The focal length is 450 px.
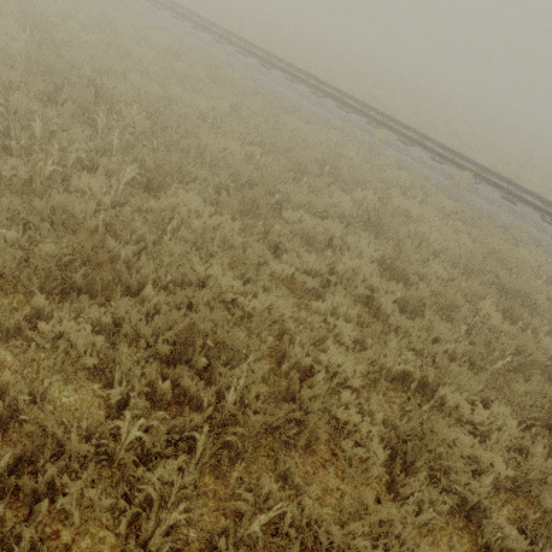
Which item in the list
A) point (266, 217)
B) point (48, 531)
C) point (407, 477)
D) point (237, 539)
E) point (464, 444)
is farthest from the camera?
point (266, 217)

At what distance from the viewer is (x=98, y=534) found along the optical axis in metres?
3.07

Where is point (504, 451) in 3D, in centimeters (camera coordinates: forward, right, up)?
(500, 226, -173)

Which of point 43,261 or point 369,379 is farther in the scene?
point 369,379

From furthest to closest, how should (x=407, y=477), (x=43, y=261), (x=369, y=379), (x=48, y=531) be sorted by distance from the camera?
(x=369, y=379) > (x=407, y=477) > (x=43, y=261) > (x=48, y=531)

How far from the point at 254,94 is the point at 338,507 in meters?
11.9

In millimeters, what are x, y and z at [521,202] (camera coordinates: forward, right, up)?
(12896, 6659, 2100)

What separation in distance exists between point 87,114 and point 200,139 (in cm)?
200

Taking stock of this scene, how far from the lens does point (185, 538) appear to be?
3306mm

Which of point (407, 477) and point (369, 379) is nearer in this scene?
point (407, 477)

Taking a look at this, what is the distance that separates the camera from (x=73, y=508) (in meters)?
2.88

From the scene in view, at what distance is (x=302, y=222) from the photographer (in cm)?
699

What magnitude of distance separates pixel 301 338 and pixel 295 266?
1524 millimetres

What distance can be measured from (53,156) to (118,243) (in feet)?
4.94

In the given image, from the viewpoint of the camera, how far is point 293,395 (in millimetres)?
4544

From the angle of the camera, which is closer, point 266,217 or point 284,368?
point 284,368

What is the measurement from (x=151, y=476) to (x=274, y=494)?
47.1 inches

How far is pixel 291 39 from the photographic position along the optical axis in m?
27.1

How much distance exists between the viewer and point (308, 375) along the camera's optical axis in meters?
5.09

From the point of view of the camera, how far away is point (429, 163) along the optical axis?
12929 mm

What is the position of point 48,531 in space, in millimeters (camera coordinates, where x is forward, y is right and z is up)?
(2955, -1451, -1601)

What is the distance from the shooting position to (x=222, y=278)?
4981mm
